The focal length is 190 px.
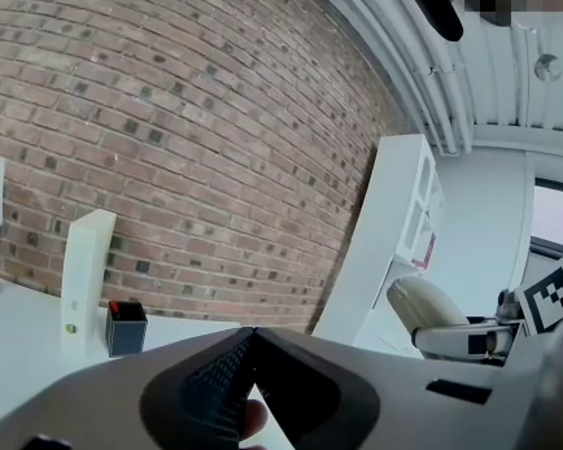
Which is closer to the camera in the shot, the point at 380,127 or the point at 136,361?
the point at 136,361

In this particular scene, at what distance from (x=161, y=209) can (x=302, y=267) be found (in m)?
0.70

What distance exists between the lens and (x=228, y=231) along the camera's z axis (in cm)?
70.0

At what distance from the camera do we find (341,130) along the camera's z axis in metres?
0.96

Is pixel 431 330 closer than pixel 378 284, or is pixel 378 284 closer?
pixel 431 330

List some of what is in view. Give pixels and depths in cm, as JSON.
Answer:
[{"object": "case", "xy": [426, 307], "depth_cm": 19.4}, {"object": "brick wall", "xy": [169, 94], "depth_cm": 48.2}]

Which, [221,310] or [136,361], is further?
[221,310]

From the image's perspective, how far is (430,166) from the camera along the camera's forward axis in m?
1.02

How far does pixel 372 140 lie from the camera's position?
115.6 centimetres

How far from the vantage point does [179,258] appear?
60.6 centimetres

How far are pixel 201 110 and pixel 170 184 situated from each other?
10.42 inches

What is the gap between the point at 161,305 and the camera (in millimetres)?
590

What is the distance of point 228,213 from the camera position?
0.69 m

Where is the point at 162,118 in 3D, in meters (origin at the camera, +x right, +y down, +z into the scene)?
(-0.353, -0.330, 0.489)

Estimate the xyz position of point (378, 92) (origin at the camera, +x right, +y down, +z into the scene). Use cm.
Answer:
(67.0, -88.9, 113.4)

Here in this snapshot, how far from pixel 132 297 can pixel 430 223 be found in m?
1.71

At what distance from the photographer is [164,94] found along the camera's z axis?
1.550 feet

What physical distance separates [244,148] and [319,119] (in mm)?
425
